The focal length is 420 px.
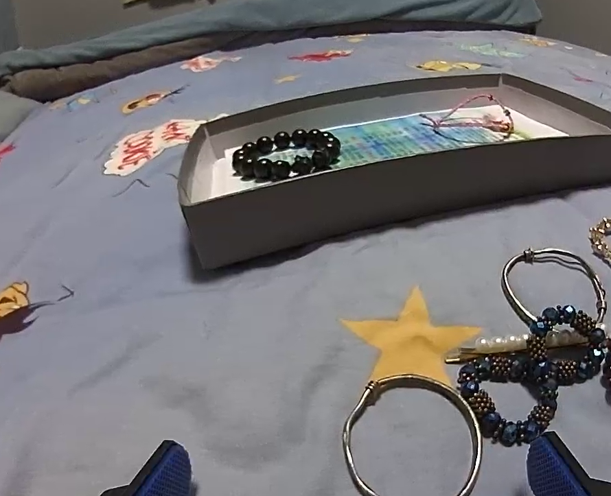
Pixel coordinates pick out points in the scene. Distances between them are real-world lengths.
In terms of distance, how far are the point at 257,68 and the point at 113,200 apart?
21.38 inches

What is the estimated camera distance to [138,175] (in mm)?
353

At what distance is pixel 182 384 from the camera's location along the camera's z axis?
0.14 metres

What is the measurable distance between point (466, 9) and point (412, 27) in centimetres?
19.0

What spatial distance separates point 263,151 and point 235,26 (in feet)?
3.08

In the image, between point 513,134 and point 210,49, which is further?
point 210,49

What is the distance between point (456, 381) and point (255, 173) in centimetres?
20.5

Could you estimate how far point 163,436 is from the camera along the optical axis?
0.415 feet

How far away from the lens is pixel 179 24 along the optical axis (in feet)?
3.49

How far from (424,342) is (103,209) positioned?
0.27m

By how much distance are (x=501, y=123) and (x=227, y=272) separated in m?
0.27

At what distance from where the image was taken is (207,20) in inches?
41.94

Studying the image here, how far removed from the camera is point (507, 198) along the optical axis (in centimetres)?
21.5

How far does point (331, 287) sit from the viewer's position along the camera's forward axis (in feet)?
0.58

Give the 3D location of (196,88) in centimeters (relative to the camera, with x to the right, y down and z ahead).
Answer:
(-19.1, -27.9, 67.8)

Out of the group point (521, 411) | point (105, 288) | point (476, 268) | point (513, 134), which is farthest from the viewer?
point (513, 134)

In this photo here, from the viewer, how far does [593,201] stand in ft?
0.67

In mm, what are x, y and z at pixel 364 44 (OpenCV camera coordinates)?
(120, -475, 891)

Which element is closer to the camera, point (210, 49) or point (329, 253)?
point (329, 253)

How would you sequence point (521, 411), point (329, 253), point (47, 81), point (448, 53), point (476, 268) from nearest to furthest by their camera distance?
point (521, 411)
point (476, 268)
point (329, 253)
point (448, 53)
point (47, 81)

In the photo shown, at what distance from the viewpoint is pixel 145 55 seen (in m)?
1.04

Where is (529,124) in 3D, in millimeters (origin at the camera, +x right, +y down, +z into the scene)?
(190, -117, 325)
